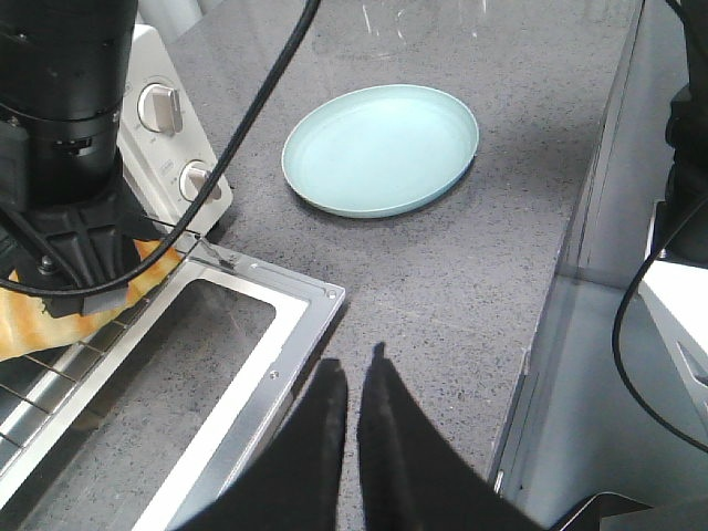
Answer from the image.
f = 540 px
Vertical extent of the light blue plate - 2.3 cm
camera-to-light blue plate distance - 56.8 cm
